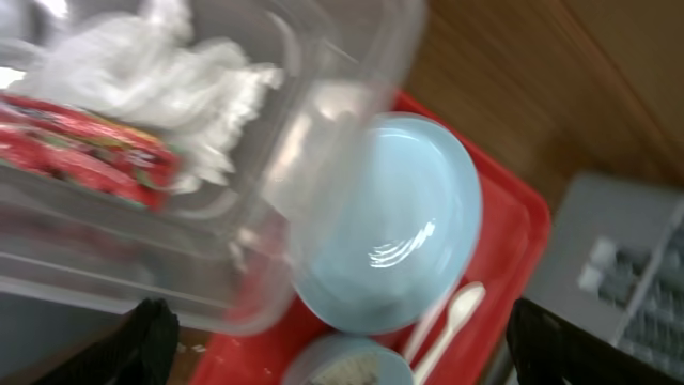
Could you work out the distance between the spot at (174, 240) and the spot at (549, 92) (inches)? 14.8
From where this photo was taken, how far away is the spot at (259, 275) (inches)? 7.1
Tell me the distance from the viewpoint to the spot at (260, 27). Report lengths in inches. 8.8
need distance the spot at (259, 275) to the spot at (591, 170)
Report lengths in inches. 16.8
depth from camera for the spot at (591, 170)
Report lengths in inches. 16.5
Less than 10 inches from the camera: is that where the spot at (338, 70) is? yep
